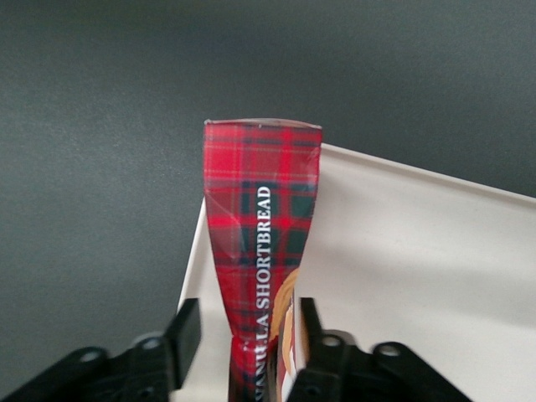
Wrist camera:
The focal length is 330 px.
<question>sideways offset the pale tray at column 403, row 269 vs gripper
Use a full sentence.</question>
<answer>The lateral shift required before the jaws line up with the pale tray at column 403, row 269 is 10.2 cm to the right.</answer>
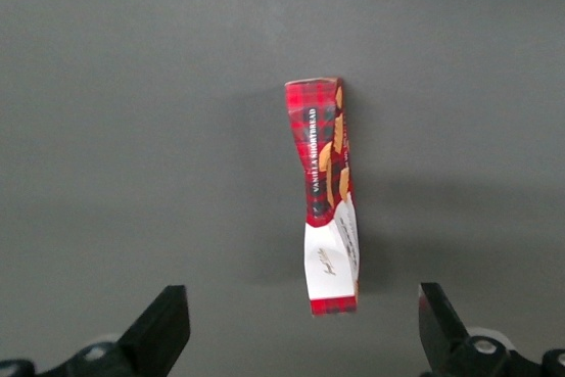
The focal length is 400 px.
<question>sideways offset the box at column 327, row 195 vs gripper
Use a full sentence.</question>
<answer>The lateral shift required before the jaws line up with the box at column 327, row 195 is 1.1 cm to the right.</answer>
